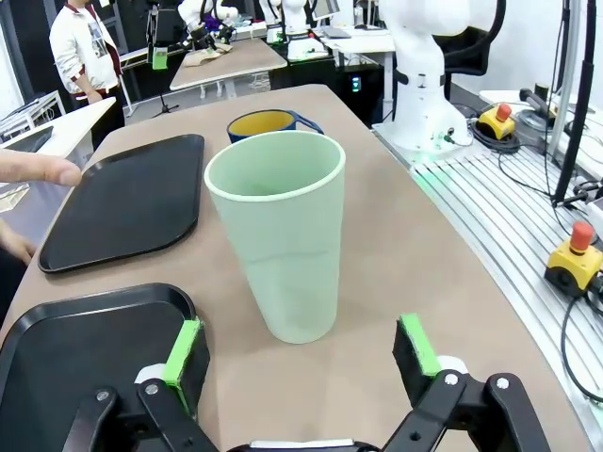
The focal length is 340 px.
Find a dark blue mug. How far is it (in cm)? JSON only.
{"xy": [265, 121], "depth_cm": 40.2}
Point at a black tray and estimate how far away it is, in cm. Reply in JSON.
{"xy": [133, 206], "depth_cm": 48.3}
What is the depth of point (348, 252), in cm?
36.4
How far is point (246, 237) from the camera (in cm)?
19.8
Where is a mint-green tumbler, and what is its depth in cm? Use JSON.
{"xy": [275, 184], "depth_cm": 25.4}
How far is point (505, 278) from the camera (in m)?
0.476
